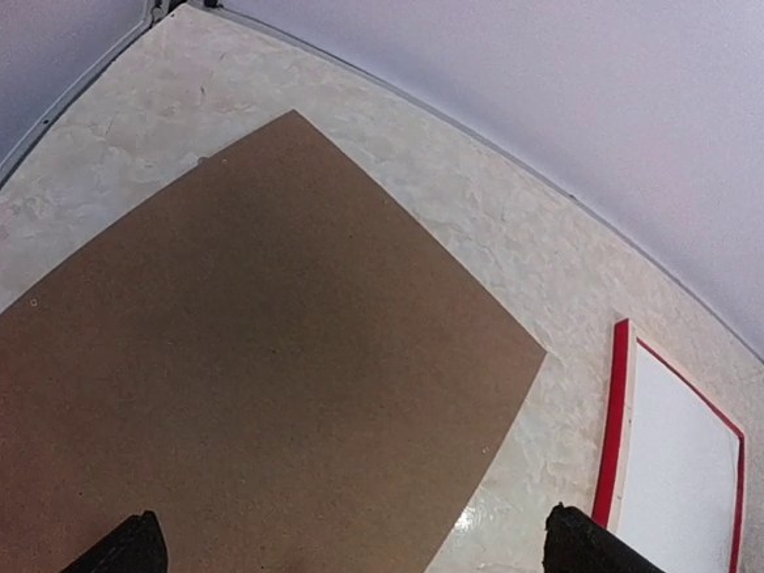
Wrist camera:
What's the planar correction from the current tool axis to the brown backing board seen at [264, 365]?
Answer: 2.0 inches to the left and 2.5 inches down
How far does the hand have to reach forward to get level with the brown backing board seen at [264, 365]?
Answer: 6.9 inches
